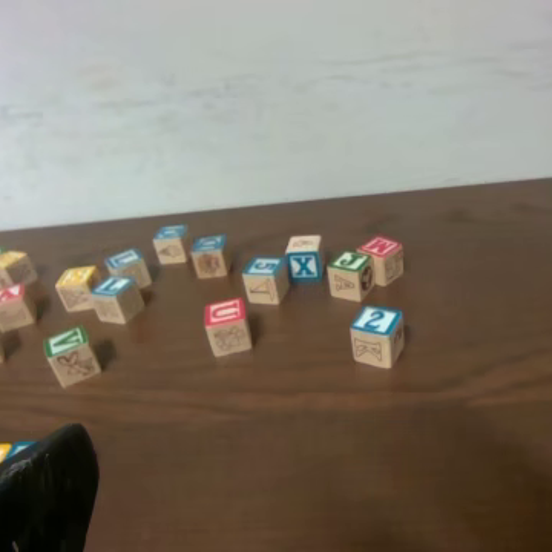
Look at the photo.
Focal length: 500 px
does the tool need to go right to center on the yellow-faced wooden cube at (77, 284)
Nope
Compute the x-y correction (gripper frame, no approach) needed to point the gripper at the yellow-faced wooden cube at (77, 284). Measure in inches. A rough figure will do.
Left by 9 in and down by 5 in
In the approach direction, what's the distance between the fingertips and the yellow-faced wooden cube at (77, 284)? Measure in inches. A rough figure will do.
Approximately 13 in
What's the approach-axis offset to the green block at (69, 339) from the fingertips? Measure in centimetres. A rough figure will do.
Approximately 25 cm
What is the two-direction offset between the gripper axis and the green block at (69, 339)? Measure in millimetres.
Left by 201 mm and down by 130 mm
